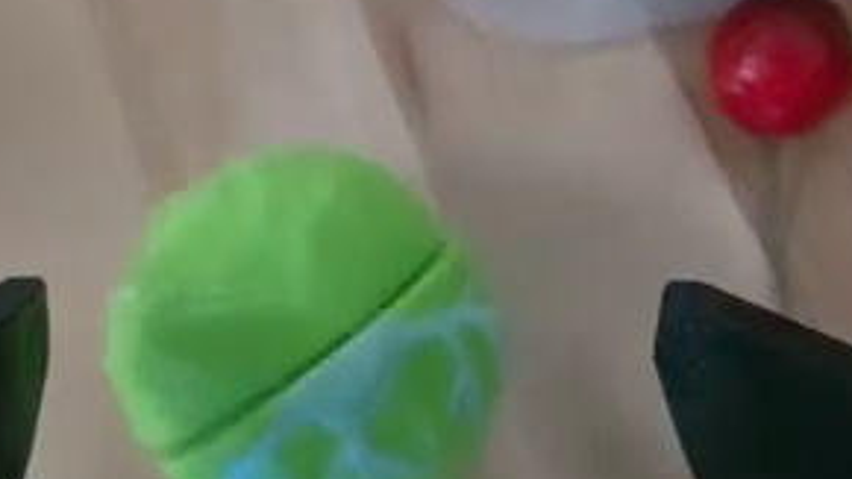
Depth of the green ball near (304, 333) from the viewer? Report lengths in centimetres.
10.8 centimetres.
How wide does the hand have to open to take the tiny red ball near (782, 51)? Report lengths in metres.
0.020 metres.
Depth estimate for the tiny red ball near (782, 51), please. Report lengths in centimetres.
13.1 centimetres.
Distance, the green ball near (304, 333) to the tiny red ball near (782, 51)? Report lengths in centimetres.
7.9 centimetres.
